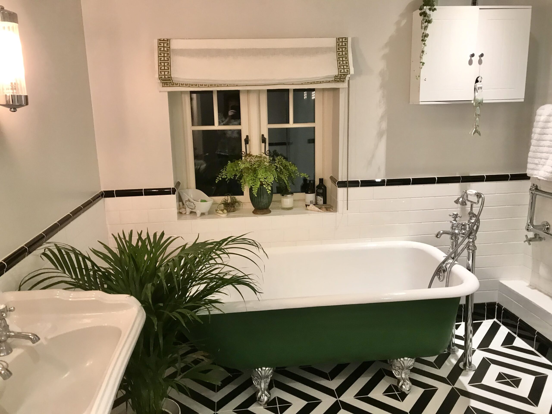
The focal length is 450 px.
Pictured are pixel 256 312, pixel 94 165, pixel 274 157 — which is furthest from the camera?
pixel 274 157

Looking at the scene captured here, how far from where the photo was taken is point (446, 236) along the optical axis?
11.0 feet

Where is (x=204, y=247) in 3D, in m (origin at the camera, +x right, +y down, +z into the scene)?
(-0.34, 0.19, 2.12)

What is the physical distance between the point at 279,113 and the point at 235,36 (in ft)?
2.24

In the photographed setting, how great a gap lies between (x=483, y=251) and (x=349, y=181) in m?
1.19

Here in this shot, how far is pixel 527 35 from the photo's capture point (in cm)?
286

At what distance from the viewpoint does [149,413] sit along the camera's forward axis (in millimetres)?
2064

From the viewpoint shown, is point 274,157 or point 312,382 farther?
point 274,157

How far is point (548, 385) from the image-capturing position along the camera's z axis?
265 centimetres

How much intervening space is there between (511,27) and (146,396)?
297 cm

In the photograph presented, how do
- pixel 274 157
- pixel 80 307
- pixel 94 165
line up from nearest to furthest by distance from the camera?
pixel 80 307
pixel 94 165
pixel 274 157

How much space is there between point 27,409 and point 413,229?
8.79 ft

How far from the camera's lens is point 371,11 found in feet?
9.75

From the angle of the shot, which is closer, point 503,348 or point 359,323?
point 359,323

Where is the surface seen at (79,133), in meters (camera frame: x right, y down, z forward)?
(-1.14, -0.42, 2.62)

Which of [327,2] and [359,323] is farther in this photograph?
[327,2]

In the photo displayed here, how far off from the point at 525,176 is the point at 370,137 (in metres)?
1.22

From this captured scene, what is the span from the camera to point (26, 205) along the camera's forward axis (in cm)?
188

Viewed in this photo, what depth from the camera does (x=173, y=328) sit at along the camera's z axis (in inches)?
84.0

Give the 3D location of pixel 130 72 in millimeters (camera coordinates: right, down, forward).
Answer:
(-934, -858, 2887)

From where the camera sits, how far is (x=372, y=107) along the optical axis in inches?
122

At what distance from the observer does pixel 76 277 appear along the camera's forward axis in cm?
190

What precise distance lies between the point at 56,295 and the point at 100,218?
142cm
